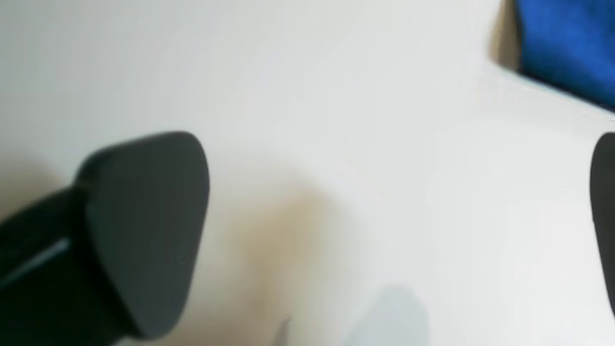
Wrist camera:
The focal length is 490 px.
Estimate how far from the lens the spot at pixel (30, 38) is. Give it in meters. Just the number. 0.242
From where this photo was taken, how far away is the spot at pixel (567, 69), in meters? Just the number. 0.206
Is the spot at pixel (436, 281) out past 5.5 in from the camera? Yes.
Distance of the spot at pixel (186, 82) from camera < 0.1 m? No.
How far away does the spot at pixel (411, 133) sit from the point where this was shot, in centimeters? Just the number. 20.8
